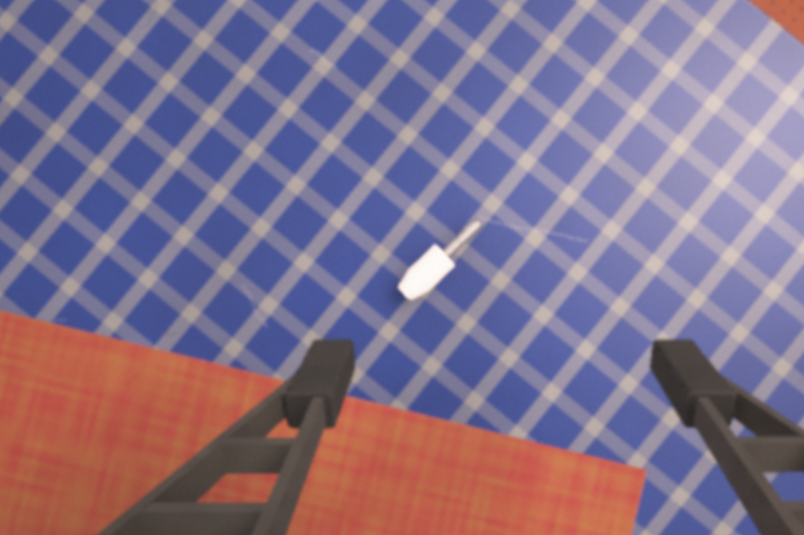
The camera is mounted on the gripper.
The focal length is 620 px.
* **fingertips to the plug:** 0.074 meters
* **point 568,379 vertical offset from gripper line, tool frame:** down by 0.044 meters
* **fingertip move to point 755,247 (L/R, U/D, F/B):** right by 0.101 meters, up by 0.002 meters, forward by 0.084 meters
* **tool tip to point 568,379 along axis:** 0.066 meters
